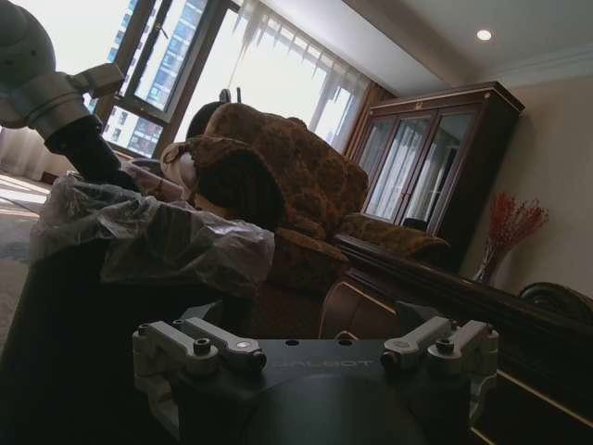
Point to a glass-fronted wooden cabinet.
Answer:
[436,167]

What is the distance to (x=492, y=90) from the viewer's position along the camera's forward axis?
2.715 m

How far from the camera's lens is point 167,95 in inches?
135.59

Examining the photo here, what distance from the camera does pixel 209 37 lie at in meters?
3.515

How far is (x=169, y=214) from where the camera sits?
0.279 metres

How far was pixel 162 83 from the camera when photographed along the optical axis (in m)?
3.405

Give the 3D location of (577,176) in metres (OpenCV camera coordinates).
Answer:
(1.928, -0.326, 2.426)

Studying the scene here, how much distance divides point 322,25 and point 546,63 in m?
1.898

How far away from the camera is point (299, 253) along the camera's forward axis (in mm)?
1234

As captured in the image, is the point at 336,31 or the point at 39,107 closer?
the point at 39,107

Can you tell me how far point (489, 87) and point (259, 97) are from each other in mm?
2086

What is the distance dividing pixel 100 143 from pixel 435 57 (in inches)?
141.90

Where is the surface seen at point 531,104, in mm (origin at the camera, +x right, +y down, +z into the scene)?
(1923, -970, 2890)

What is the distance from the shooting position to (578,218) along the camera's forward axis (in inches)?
92.09

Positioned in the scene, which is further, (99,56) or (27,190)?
(99,56)

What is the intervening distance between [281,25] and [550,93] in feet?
8.160

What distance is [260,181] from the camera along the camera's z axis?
114.8 cm

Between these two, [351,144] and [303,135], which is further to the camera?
[351,144]
